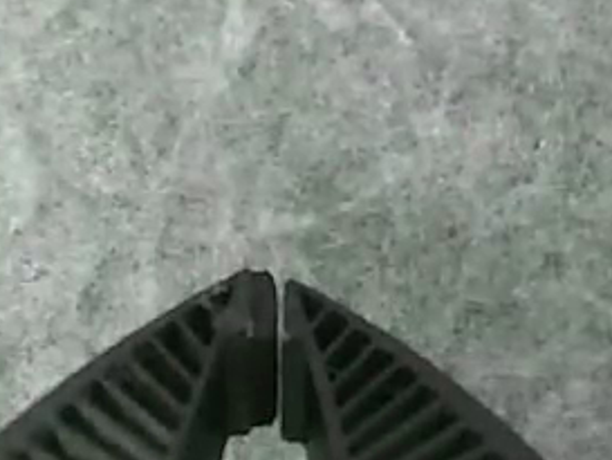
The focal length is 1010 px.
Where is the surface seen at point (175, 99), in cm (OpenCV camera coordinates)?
(-1.8, -1.8, 14.2)

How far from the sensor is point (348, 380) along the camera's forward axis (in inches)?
4.37

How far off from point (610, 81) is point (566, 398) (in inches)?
1.71

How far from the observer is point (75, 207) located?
14.3 centimetres

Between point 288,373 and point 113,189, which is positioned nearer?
point 288,373

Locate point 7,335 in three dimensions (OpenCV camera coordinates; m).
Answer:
(-0.041, 0.014, 0.144)

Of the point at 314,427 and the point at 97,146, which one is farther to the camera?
the point at 97,146

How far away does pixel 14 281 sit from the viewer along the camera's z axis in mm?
144

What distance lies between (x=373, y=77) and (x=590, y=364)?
0.160ft

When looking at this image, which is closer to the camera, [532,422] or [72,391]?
[72,391]

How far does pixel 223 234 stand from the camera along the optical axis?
141mm

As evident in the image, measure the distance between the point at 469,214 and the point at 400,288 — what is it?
1.4cm

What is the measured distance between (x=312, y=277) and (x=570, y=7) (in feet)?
0.170

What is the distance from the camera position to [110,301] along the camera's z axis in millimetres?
143

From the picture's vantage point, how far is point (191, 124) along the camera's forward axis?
0.142 m

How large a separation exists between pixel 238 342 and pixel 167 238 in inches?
1.19

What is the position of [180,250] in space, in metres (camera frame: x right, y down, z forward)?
(-0.017, 0.003, 0.142)

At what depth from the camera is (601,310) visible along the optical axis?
0.137 meters

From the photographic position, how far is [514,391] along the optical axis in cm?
13.8

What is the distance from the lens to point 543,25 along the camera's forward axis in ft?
0.451

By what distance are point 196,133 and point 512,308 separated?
50 mm
